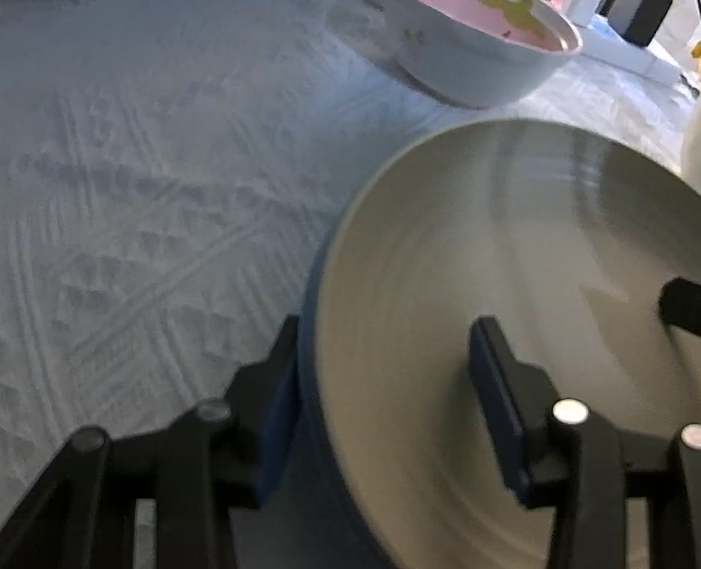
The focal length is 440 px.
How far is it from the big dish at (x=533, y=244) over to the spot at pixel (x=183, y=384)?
Approx. 12.8 centimetres.
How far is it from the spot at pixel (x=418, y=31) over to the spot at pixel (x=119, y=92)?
Approx. 14.8 centimetres.
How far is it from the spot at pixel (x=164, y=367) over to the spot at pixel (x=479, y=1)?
Approx. 27.8 centimetres.
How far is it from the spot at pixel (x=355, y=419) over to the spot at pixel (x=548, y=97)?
Approx. 25.8 centimetres.
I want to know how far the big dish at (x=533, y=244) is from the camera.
Approx. 15.2 centimetres.
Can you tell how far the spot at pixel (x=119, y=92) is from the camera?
Approx. 17.4 centimetres.
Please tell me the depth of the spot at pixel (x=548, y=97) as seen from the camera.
Approx. 25.6 centimetres.
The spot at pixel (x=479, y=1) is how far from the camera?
Approx. 23.6 centimetres.
